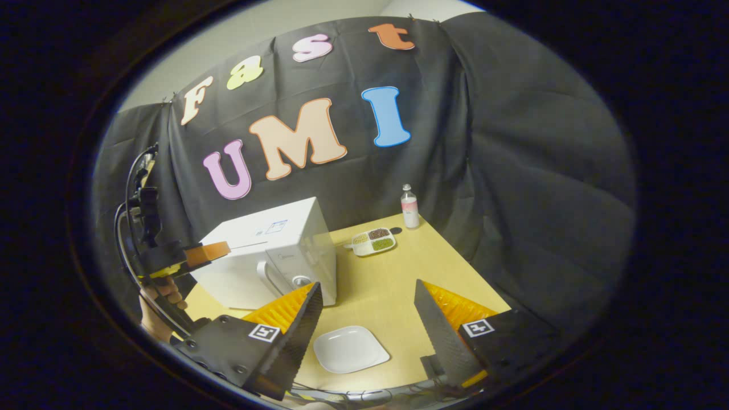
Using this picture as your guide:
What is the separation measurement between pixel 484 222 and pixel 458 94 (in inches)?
30.55

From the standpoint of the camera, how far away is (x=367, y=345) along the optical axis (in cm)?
28.3

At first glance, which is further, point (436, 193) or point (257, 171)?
point (436, 193)

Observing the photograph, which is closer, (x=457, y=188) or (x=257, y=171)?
(x=257, y=171)

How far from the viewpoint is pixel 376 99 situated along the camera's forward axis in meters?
0.634

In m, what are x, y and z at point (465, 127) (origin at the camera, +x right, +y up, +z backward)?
(0.490, 0.463, -0.707)

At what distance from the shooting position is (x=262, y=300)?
388mm

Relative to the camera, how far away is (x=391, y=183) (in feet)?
2.617

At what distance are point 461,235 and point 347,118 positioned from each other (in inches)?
35.28

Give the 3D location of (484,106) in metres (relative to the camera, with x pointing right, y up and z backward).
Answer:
(0.542, 0.532, -0.556)

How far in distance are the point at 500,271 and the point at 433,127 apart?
2.967 feet

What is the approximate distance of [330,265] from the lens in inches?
20.04

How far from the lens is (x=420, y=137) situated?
72.3 cm

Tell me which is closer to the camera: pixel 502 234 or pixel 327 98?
pixel 327 98

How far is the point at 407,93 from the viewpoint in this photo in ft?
2.085

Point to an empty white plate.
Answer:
(351, 348)

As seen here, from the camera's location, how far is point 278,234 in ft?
1.199

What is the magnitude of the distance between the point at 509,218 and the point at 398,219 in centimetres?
53.0

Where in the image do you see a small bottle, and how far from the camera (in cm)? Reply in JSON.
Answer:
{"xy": [408, 206], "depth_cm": 67.5}
